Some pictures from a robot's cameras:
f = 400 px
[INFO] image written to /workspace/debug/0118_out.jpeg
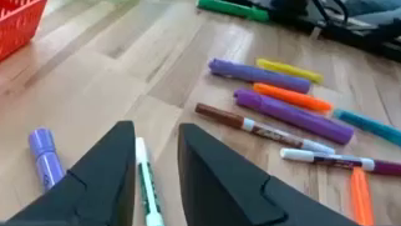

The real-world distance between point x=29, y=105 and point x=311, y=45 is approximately 49.4 cm.
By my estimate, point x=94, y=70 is 41.3 cm from the camera.
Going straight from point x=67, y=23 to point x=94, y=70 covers 11.7 cm.
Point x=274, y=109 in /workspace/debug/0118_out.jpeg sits 44.0 cm from the camera.
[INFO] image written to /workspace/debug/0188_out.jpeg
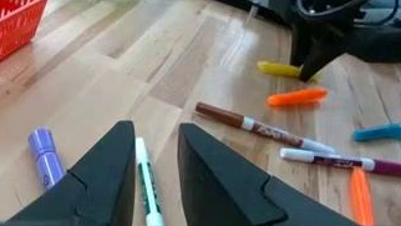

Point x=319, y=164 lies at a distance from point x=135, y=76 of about 19.9 cm.
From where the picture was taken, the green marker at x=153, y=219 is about 26.9 cm away.
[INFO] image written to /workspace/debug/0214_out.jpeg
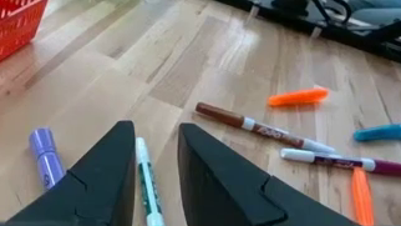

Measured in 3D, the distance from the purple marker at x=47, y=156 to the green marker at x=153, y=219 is 8.4 cm.
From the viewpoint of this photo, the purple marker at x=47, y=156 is 27.2 cm away.
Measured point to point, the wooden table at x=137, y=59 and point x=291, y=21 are 36.5 cm apart.
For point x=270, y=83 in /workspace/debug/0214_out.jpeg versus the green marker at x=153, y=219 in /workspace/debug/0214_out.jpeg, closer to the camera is the green marker at x=153, y=219 in /workspace/debug/0214_out.jpeg.
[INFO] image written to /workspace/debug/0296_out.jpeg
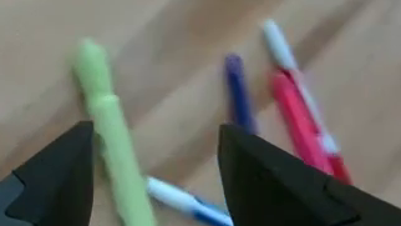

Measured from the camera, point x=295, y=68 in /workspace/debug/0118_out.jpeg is 59.0 cm away.
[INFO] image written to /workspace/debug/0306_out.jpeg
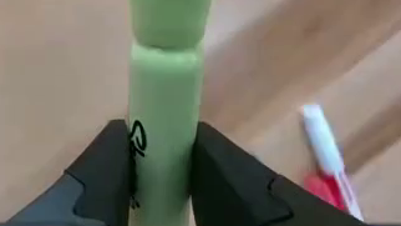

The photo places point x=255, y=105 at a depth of 19.0 cm.
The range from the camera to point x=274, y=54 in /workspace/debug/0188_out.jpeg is 60.6 cm.
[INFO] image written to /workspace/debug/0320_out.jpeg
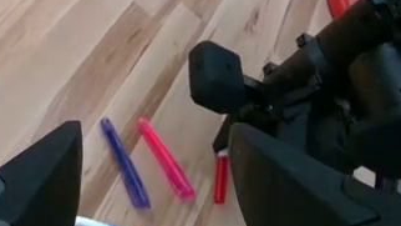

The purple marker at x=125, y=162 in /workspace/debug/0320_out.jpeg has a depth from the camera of 36.3 cm.
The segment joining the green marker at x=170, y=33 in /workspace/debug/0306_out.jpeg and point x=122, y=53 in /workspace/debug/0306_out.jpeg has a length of 9.0 cm.
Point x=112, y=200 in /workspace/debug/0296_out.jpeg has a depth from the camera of 21.1 cm.
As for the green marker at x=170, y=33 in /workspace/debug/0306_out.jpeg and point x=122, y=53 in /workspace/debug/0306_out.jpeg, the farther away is point x=122, y=53 in /workspace/debug/0306_out.jpeg.
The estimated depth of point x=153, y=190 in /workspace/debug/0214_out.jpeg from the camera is 28.9 cm.
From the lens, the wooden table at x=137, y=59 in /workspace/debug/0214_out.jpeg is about 46.6 cm away.
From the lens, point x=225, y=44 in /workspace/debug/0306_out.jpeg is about 18.3 cm away.
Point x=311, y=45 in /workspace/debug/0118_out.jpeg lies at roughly 69.0 cm from the camera.
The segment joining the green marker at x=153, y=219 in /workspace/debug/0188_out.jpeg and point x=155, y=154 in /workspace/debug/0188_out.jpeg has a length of 7.6 cm.
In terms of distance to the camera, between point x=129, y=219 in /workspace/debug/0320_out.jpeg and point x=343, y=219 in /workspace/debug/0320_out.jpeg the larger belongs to point x=129, y=219 in /workspace/debug/0320_out.jpeg.
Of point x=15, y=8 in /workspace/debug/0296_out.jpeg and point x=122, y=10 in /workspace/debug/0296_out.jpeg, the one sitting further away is point x=122, y=10 in /workspace/debug/0296_out.jpeg.
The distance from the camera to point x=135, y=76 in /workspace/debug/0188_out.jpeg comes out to 43.0 cm.
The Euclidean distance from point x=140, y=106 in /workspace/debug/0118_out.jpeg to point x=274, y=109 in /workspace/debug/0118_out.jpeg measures 14.4 cm.
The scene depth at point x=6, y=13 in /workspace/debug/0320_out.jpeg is 34.3 cm.
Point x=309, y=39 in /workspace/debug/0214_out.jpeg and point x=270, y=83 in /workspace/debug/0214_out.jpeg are 23.8 cm apart.
